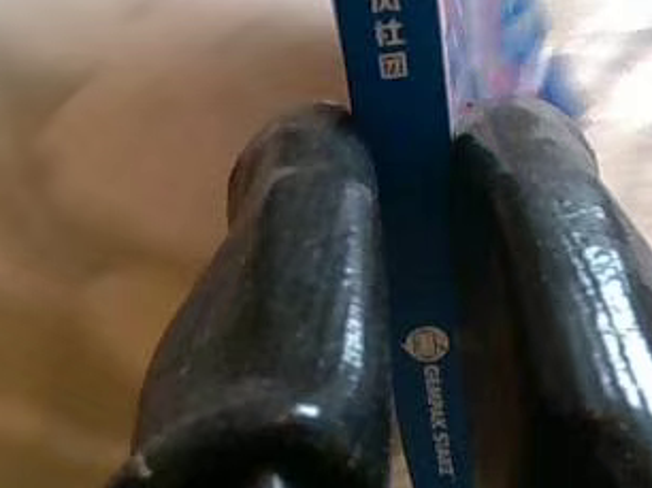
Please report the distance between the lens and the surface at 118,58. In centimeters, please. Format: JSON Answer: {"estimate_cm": 16.1}
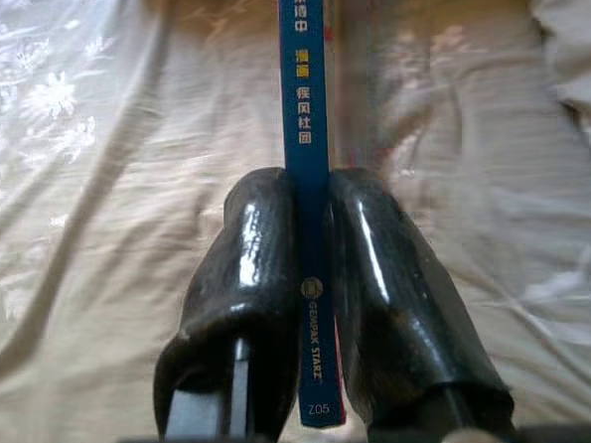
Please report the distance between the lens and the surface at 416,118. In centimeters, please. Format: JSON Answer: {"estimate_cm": 43.4}
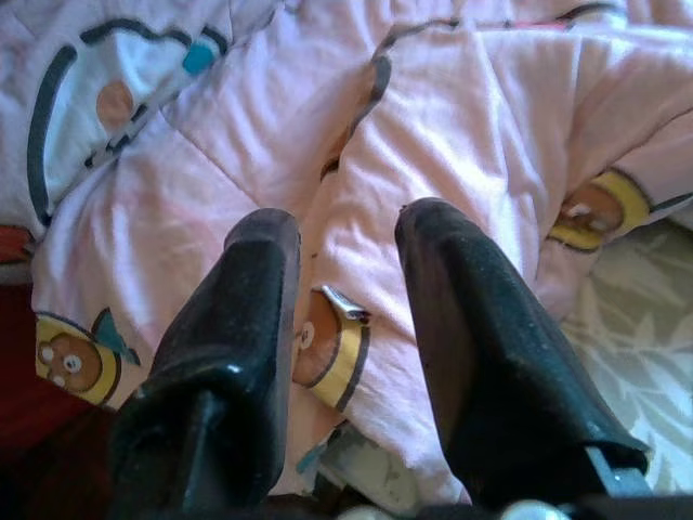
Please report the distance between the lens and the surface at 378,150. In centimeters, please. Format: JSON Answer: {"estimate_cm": 23.4}
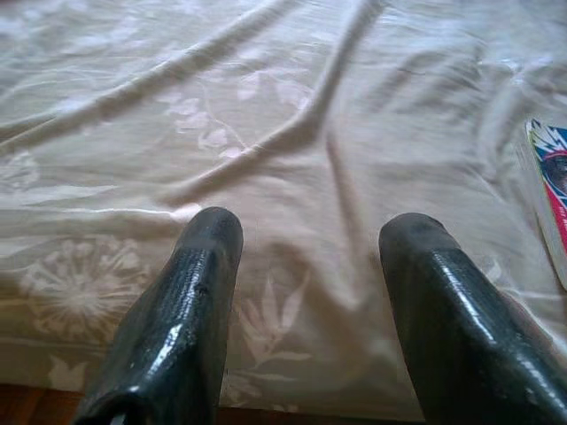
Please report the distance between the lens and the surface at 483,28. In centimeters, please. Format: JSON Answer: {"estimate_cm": 39.3}
